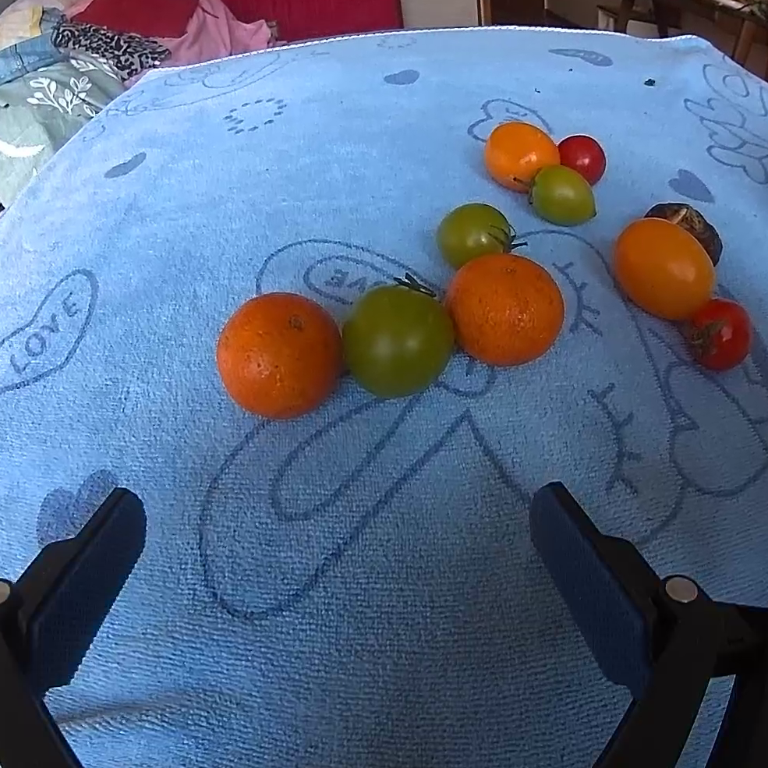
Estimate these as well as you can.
One person says the orange at pixel [279, 350] is left of the green tomato at pixel [396, 336] in the camera view; another says right. Which word did the correct person use: left or right? left
To make the green tomato at pixel [396, 336] bump the orange at pixel [279, 350] by a sideways shove, should the shove go leftward or rightward, as the camera sees it? leftward
